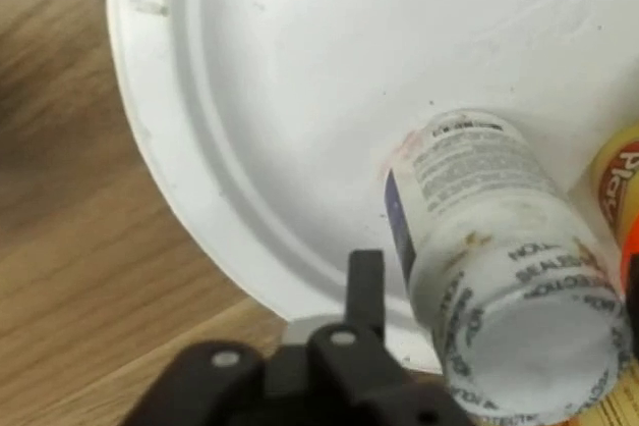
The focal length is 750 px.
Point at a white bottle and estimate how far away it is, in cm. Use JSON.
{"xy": [520, 314], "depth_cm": 14.7}
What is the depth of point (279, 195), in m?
0.214
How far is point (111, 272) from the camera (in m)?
0.235
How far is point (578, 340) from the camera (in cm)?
15.1
